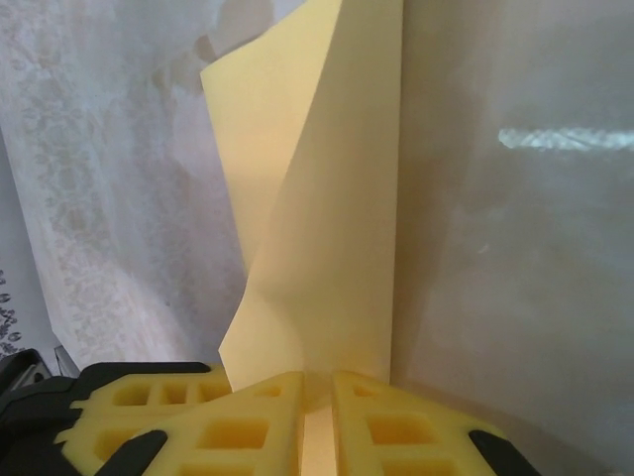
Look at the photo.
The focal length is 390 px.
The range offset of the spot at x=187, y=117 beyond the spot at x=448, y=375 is 5.3 centimetres.
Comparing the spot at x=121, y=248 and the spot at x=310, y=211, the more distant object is the spot at x=121, y=248.
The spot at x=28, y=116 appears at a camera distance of 32.5 centimetres.
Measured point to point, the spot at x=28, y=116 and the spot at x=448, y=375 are 38.8 centimetres apart.
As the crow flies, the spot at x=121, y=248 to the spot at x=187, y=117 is 12.0 centimetres.
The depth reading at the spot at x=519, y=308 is 6.7 centimetres.
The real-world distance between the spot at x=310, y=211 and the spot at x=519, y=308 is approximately 4.4 centimetres.
